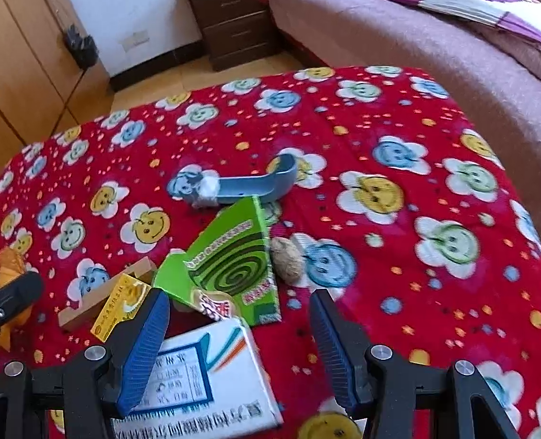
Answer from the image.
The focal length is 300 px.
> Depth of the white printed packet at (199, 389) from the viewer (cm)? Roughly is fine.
About 10 centimeters from the camera.
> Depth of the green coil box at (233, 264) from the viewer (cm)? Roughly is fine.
About 15 centimeters from the camera.
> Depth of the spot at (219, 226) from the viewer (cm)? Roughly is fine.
About 16 centimeters from the camera.
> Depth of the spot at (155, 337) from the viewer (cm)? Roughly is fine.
About 10 centimeters from the camera.
